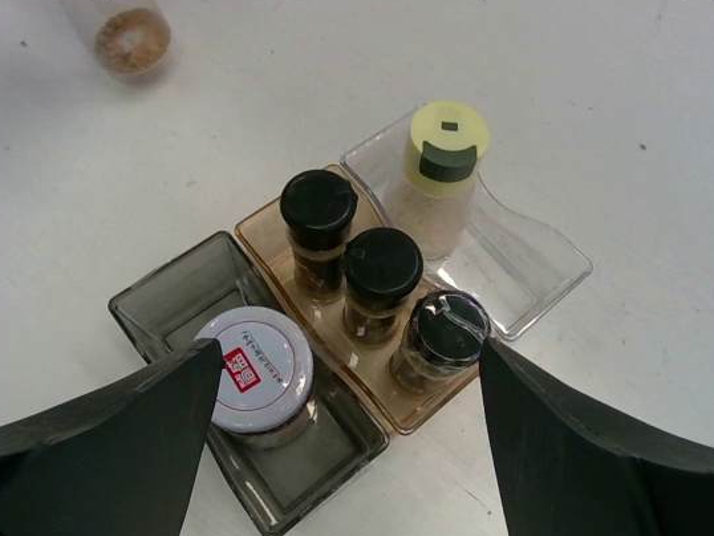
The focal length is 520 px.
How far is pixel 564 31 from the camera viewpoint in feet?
1.611

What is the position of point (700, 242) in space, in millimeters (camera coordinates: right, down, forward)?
(275, -21, 408)

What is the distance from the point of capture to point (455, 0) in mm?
498

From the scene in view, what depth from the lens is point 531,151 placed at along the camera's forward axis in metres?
0.433

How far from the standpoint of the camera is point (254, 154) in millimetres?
416

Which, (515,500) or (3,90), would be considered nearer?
(515,500)

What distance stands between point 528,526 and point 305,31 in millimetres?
460

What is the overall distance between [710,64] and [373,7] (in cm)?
32.1

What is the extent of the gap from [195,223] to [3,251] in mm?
134

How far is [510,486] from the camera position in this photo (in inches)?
4.54

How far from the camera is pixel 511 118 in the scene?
0.445 meters

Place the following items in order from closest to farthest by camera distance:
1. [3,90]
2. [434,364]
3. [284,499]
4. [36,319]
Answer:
[434,364] → [284,499] → [36,319] → [3,90]

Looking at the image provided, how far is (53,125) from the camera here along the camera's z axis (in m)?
0.417

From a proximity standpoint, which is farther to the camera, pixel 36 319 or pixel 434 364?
pixel 36 319

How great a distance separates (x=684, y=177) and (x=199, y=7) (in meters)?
0.446

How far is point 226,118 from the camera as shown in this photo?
0.428 meters

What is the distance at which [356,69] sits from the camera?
457 mm

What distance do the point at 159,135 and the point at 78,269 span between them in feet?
0.403

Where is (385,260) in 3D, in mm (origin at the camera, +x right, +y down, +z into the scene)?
(15, -3, 264)

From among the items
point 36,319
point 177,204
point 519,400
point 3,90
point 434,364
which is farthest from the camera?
point 3,90

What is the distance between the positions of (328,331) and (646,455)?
294 millimetres

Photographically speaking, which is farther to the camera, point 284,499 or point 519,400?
point 284,499

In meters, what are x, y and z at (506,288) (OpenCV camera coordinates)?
(0.110, 0.015, 0.381)
